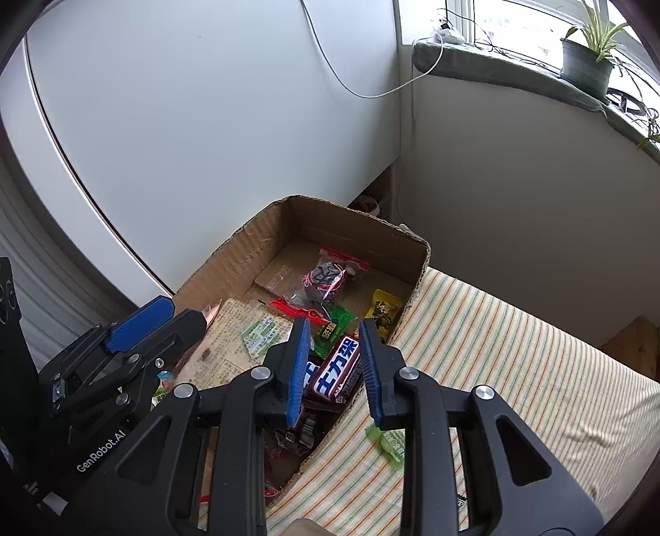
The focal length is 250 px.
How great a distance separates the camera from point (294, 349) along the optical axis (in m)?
0.09

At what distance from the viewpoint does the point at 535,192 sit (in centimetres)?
43.2

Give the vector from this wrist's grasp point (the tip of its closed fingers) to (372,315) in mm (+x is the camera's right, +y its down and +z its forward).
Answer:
(34, 11, 86)

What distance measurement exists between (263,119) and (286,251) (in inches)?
6.80

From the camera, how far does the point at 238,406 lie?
61mm

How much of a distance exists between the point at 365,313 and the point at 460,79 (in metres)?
0.52

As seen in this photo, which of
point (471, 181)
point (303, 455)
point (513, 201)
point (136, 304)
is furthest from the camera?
point (471, 181)

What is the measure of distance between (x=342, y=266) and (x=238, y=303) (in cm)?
10.1

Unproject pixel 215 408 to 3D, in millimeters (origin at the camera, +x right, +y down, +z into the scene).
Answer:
(-35, 45, 62)

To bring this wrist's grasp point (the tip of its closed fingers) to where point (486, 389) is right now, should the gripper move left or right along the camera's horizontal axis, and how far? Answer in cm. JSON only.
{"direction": "right", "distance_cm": 5.1}

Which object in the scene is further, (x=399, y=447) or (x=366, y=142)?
(x=366, y=142)

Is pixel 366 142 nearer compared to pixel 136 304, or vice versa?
pixel 136 304

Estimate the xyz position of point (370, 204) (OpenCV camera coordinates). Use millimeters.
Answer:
(110, -158, 702)

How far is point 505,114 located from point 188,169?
0.58 meters

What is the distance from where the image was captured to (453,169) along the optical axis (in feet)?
1.84

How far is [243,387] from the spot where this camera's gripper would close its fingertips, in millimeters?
67

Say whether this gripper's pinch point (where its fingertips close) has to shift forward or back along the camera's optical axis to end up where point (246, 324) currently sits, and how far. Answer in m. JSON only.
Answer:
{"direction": "forward", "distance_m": 0.072}

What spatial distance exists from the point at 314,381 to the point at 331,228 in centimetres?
15.5

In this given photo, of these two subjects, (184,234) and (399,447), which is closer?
(399,447)

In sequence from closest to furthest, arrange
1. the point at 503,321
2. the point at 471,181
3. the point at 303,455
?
the point at 303,455 < the point at 503,321 < the point at 471,181

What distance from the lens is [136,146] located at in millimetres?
170

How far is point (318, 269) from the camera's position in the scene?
22.9 cm

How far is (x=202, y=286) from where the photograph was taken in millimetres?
219

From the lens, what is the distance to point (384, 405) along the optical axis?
2.70 inches

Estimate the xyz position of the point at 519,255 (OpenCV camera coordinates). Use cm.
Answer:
(52.3, -1.6, 56.5)

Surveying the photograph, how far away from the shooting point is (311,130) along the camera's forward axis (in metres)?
0.35

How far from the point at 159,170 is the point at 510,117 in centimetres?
60.9
